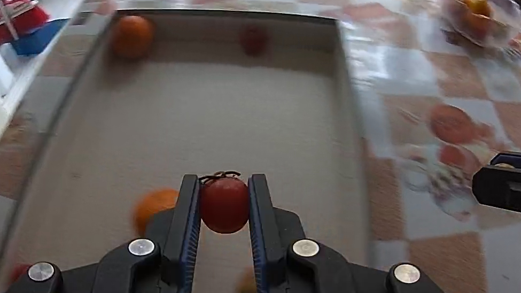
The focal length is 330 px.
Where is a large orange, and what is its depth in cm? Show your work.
Pixel: (134, 32)
Opposite edges: (128, 58), (137, 15)
Size in the image = sqrt((137 - 128)^2 + (58 - 15)^2) = 44 px
True size ≈ 3.9 cm
Distance = focal length * true size / size in the image = 330 * 3.9 / 44 = 29.2 cm
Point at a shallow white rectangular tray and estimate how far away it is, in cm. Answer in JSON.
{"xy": [200, 107], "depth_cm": 25.5}
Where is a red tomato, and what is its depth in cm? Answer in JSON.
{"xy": [223, 208], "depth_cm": 11.2}
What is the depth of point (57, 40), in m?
0.325
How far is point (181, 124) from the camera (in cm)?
24.5
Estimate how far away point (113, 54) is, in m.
0.290
